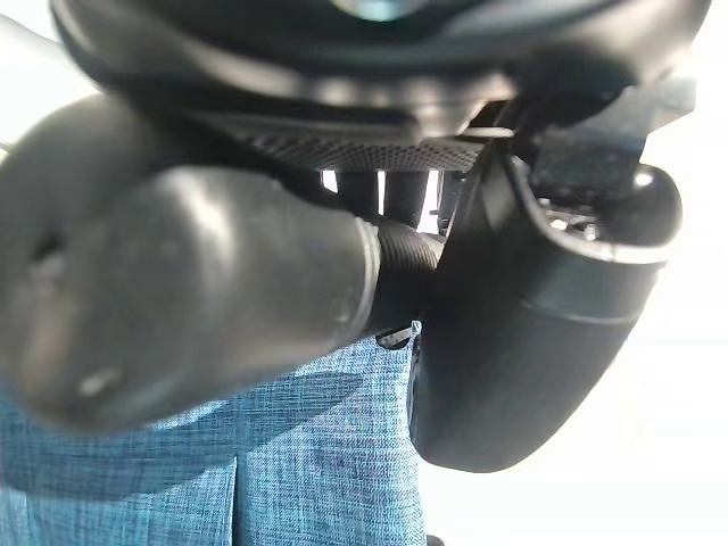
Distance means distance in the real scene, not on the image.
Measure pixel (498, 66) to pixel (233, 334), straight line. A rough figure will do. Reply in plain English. About 5 cm apart.
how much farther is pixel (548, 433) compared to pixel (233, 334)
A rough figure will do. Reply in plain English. That's about 3 cm.
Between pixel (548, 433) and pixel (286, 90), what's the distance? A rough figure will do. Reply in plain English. Straight line: 8 cm.
